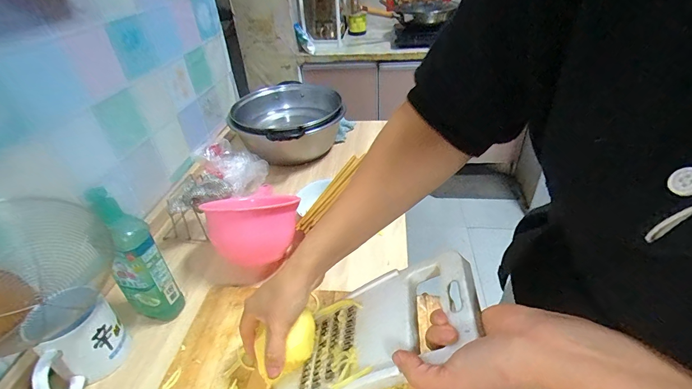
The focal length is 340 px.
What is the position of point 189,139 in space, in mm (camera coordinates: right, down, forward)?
(-365, -128, 802)

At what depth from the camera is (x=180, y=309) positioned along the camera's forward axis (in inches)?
20.24

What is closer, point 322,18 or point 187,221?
point 187,221

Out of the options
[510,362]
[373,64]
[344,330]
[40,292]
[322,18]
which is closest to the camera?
[510,362]

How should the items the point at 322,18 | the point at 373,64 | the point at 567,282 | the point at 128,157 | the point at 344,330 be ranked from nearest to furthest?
1. the point at 567,282
2. the point at 344,330
3. the point at 128,157
4. the point at 373,64
5. the point at 322,18

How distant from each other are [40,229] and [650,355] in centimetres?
56.7

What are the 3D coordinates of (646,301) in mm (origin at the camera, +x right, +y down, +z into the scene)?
(236, 84, 269)

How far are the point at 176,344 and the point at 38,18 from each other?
48.2 centimetres

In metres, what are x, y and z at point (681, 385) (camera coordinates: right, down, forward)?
(0.173, 0.099, 0.177)

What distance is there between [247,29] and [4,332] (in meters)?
1.446

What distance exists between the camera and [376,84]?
5.574ft

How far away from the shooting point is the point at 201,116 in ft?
2.787

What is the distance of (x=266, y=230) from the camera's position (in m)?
0.512

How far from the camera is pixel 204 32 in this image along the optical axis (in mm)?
927

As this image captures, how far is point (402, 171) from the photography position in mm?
313

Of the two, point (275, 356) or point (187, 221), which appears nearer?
point (275, 356)

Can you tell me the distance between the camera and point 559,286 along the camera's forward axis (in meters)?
0.308

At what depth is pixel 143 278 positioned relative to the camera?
0.447 m

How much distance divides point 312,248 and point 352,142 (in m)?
0.634

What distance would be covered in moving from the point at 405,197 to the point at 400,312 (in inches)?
4.12

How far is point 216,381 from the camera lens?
413mm

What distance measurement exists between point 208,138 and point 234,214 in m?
0.487
